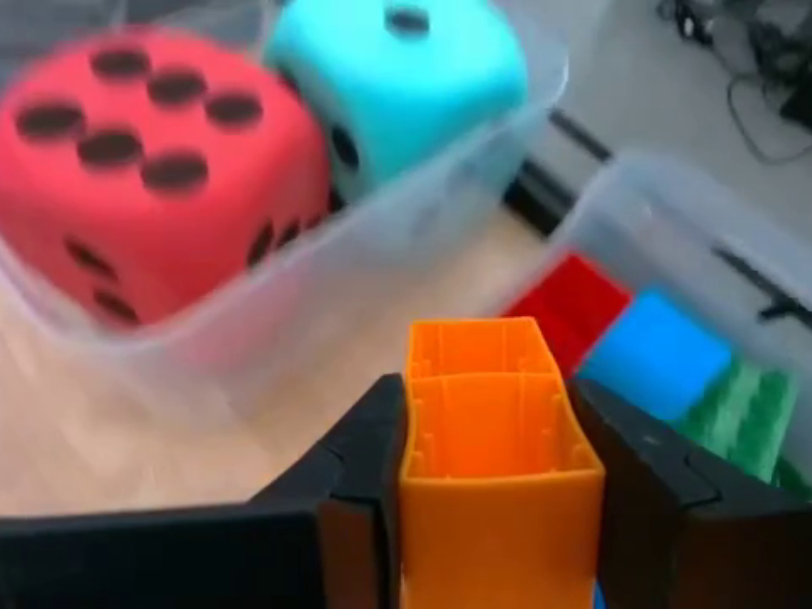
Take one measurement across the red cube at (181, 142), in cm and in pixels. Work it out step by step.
Real span ≈ 8.8 cm
Endpoints: (10, 245), (281, 83)
Apparent span = √((281 − 10)² + (245 − 83)²) = 316 px
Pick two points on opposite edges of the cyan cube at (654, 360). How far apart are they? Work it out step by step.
Real span ≈ 3.2 cm
Endpoints: (609, 327), (700, 394)
Apparent span = √((700 − 609)² + (394 − 327)²) = 113 px
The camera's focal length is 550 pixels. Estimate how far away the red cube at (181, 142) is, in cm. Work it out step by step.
Distance = focal length × real span / apparent span = 550 × 8.8 / 316 = 15.3 cm
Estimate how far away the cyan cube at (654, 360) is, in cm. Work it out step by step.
Distance = focal length × real span / apparent span = 550 × 3.2 / 113 = 15.6 cm
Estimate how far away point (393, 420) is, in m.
0.085
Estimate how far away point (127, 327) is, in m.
0.178
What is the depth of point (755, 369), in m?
0.191
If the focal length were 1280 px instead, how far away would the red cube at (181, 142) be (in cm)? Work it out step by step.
Distance = focal length × real span / apparent span = 1280 × 8.8 / 316 = 35.6 cm
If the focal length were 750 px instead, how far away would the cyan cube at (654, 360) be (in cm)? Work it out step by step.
Distance = focal length × real span / apparent span = 750 × 3.2 / 113 = 21.2 cm
